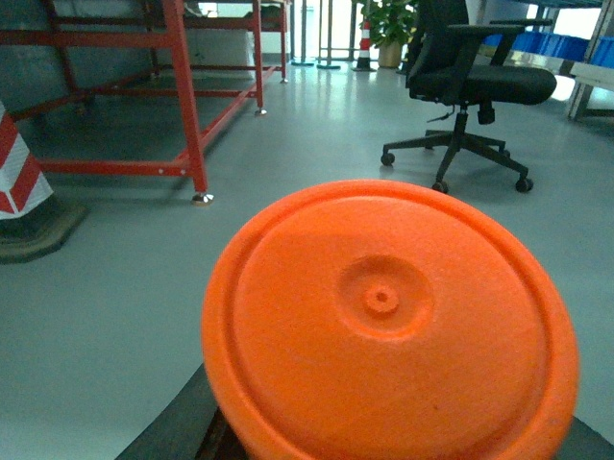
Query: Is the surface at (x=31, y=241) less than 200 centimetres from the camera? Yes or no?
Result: Yes
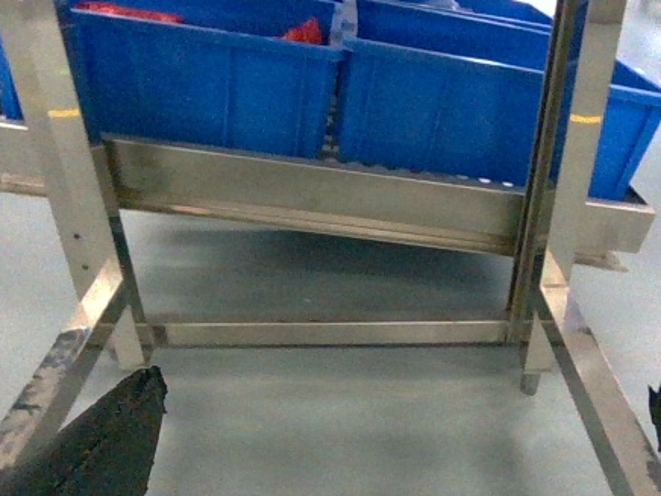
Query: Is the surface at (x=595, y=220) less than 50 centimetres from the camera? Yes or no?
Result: No
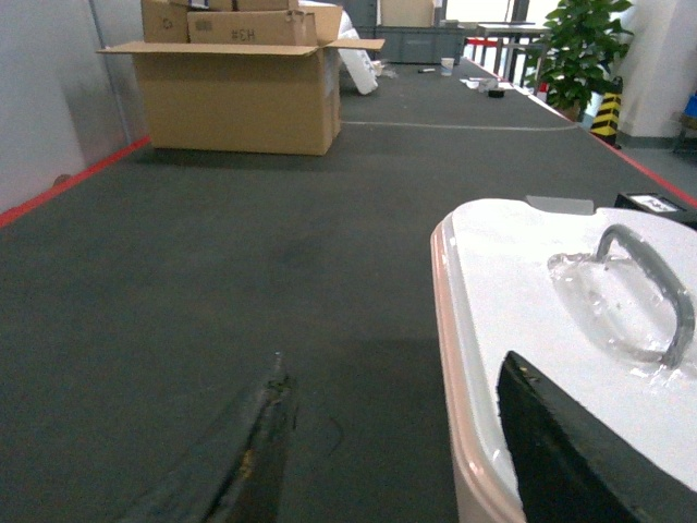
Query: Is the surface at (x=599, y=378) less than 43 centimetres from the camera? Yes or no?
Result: Yes
